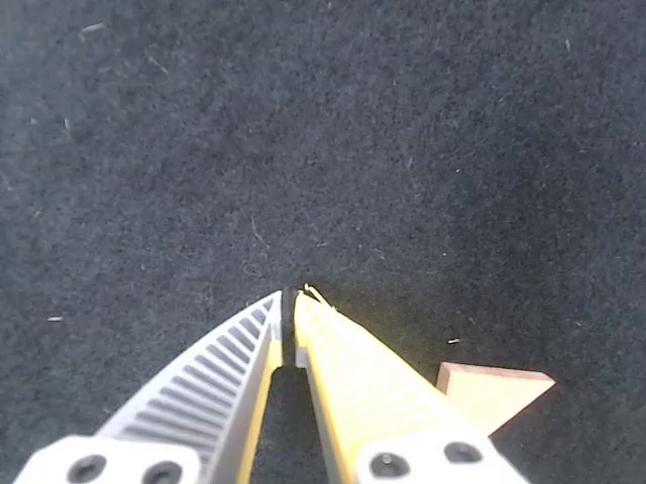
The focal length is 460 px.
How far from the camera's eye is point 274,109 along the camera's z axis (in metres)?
0.12

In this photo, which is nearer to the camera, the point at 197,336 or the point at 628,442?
the point at 197,336

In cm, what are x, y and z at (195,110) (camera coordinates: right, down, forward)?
(-3.1, -3.3, 12.2)

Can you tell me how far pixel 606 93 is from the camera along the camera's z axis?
0.446ft

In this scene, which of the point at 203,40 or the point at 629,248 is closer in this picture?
the point at 203,40

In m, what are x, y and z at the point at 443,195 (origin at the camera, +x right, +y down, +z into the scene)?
(0.038, -0.012, 0.134)

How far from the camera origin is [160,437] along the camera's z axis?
0.08 m

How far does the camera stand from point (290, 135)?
0.412 ft

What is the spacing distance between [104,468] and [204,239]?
0.07 m

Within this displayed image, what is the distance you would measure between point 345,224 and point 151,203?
0.05 metres

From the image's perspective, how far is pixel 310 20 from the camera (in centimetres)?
12.3

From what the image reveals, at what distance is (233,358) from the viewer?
0.329 feet

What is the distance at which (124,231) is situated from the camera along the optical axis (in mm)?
123

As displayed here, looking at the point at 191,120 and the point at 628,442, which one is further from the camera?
the point at 628,442

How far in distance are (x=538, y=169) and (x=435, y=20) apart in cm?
5.3

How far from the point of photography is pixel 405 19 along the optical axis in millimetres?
126

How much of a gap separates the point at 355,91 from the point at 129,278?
80 mm

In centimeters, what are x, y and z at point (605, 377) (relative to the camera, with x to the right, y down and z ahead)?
(9.5, 4.6, 14.9)

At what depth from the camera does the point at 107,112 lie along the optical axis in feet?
0.39

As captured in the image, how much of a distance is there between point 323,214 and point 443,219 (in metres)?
0.04

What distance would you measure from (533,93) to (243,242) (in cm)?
9.4
